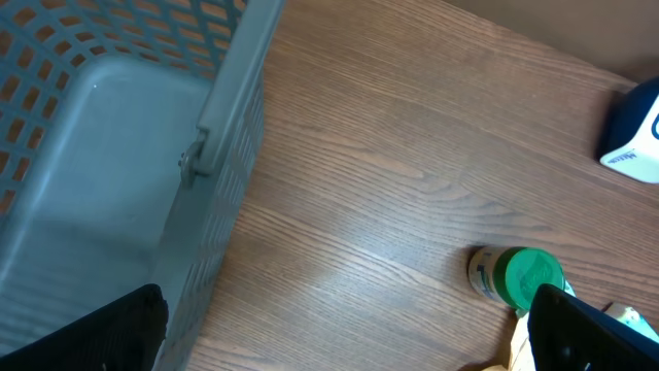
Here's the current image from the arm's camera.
If this photo were printed and then turned round through a full circle, which side would the green-lidded jar seen at (509, 269) be on, right or left?
right
If the gripper pulled the green-lidded jar seen at (509, 269) sideways toward itself, which way would the green-lidded jar seen at (509, 269) slide, left or right, from the camera's view?
left
Of the right or left border of the picture, which does the basket seen at (131, 122) sit nearer to?
left
